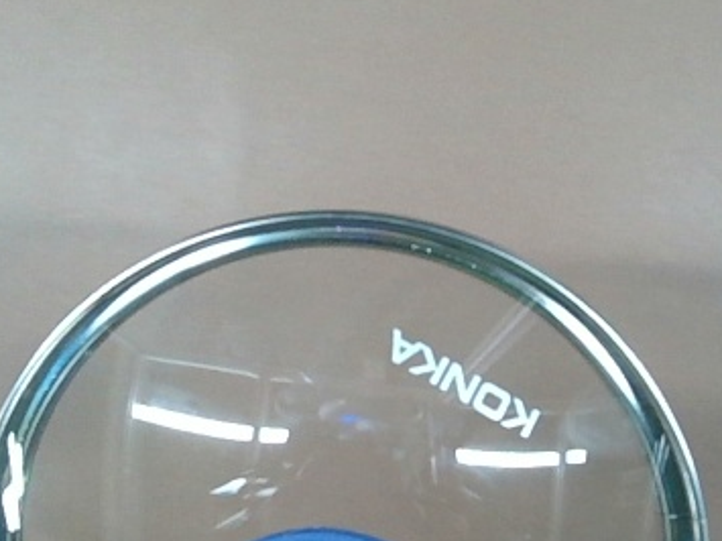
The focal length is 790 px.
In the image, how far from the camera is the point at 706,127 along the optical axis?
41.5cm

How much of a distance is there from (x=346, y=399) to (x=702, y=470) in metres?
0.204

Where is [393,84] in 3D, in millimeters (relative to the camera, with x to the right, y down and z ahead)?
(17, -96, 426)

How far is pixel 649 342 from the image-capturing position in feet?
1.392

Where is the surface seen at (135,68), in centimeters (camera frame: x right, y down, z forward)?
(-12.0, -10.7, 43.5)

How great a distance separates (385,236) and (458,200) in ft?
0.834

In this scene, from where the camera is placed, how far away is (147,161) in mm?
438

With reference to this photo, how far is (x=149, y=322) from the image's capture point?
14.59 inches

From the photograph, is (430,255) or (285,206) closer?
(430,255)

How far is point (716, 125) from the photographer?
415mm

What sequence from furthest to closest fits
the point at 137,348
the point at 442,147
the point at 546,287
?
1. the point at 442,147
2. the point at 137,348
3. the point at 546,287

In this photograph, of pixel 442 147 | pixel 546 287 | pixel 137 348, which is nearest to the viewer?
pixel 546 287

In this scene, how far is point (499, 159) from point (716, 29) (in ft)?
0.415

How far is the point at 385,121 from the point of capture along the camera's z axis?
16.84 inches

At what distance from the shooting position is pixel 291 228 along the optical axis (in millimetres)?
180

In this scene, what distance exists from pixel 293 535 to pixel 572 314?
3.12 inches

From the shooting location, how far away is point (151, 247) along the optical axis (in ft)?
1.450

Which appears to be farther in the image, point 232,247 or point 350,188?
point 350,188

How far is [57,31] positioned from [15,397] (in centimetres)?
30.9

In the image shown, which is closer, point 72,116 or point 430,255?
point 430,255

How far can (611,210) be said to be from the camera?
42.2cm

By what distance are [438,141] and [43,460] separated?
0.255 metres

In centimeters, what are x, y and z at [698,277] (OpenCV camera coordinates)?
(18.1, 0.4, 42.0)
